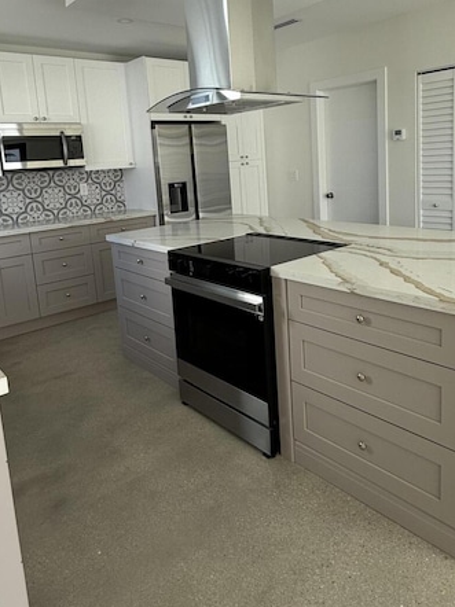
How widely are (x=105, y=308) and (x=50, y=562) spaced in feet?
10.1

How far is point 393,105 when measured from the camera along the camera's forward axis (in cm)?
404

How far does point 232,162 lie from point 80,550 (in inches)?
159

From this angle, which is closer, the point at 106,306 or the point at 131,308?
the point at 131,308

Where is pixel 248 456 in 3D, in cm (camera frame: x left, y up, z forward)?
(-10, -70, 239)

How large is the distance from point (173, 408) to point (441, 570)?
1549 millimetres

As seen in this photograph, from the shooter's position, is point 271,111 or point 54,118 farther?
point 271,111

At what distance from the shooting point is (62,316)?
178 inches

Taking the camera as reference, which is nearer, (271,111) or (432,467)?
(432,467)

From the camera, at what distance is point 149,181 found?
468 centimetres

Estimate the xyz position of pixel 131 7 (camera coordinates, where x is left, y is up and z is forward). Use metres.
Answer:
(0.64, 2.00, 2.93)

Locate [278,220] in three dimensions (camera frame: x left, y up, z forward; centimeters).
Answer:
(-36, 60, 325)

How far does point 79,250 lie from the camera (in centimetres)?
443

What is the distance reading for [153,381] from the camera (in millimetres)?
3204

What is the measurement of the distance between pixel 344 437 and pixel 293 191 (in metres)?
3.85

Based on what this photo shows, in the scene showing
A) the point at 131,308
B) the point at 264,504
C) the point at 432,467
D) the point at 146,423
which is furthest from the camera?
the point at 131,308

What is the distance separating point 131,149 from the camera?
4.79 m

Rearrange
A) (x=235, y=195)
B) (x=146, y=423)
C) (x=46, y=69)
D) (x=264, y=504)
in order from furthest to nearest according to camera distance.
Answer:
(x=235, y=195)
(x=46, y=69)
(x=146, y=423)
(x=264, y=504)

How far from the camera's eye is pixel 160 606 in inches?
66.9

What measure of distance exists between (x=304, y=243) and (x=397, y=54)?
2.61 meters

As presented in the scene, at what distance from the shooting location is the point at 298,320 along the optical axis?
79.7 inches

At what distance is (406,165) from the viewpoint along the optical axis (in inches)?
162

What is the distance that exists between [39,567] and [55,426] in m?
0.96
